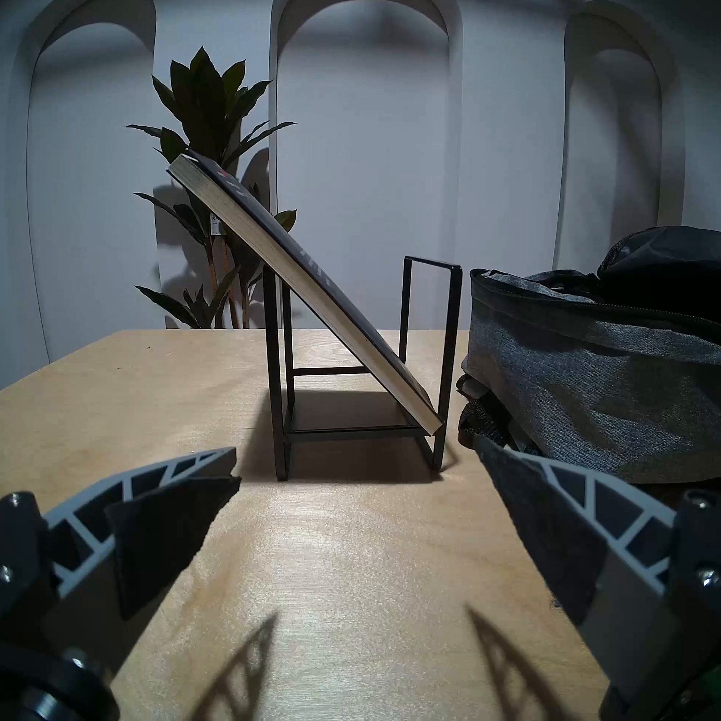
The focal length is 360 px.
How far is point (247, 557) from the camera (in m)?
0.176
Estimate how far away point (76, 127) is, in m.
1.401
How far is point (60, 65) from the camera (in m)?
1.286
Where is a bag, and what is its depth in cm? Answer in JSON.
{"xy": [686, 362], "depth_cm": 17.8}
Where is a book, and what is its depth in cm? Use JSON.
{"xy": [199, 173], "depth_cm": 16.6}
